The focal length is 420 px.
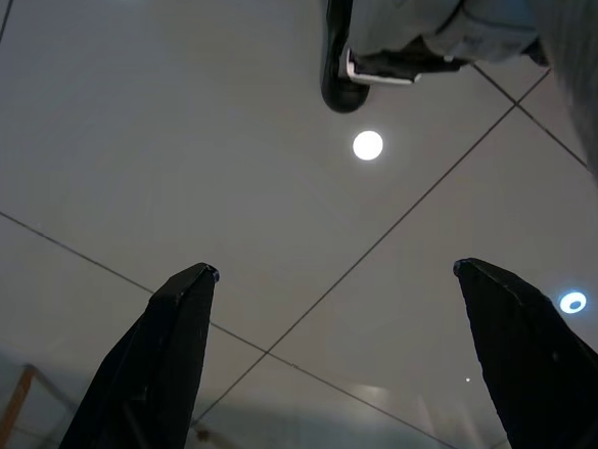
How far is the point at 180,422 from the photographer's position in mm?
81

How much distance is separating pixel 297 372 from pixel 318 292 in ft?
0.68

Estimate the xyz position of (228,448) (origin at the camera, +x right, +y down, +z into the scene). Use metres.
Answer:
(-0.156, 0.496, 0.924)

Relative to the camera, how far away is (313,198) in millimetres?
614

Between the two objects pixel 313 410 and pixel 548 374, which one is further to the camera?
pixel 313 410

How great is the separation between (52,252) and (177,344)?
0.71 m

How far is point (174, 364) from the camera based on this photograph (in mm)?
77

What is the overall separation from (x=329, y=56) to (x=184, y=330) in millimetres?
473

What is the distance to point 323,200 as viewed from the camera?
617 millimetres

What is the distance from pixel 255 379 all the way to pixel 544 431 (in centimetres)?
80.1

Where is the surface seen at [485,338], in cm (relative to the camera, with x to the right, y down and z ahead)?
(4.3, 2.6, 9.6)

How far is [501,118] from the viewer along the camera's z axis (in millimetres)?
558

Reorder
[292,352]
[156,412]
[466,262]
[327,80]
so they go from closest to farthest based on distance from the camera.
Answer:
[156,412] → [466,262] → [327,80] → [292,352]

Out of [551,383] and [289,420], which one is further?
[289,420]

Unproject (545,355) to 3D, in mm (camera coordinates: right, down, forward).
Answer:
(43, 23, 74)

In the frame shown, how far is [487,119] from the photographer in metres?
0.56

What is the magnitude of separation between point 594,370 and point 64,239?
72.9cm

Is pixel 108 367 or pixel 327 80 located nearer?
pixel 108 367

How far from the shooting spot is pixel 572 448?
69 mm

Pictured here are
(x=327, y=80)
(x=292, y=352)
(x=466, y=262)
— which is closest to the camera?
(x=466, y=262)

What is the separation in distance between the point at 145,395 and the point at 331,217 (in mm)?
571

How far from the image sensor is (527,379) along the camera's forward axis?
7.9 centimetres

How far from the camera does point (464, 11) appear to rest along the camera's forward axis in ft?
0.57
